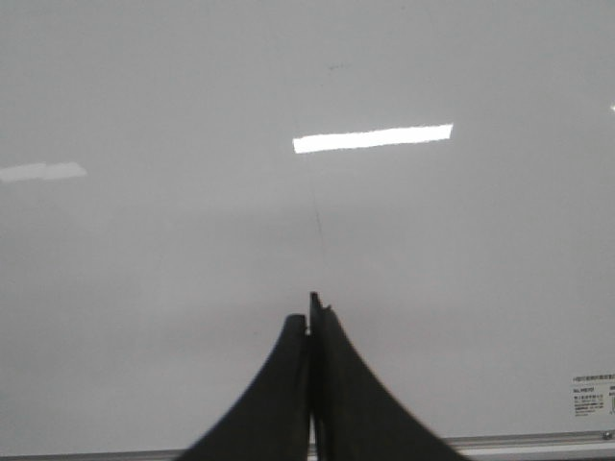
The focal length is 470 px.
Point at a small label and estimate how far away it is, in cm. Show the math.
Pixel: (593, 394)
Endpoints: (592, 375), (595, 415)
Apparent size = √((595 − 592)² + (415 − 375)²) = 40 px
Physical size ≈ 2.7 cm
Depth = focal length × physical size / apparent size = 470 × 2.7 / 40 = 31.7 cm
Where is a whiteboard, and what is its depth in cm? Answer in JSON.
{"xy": [145, 289], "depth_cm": 31.7}
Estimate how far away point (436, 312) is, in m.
0.307
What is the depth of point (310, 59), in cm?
30.4
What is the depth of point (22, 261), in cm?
32.4
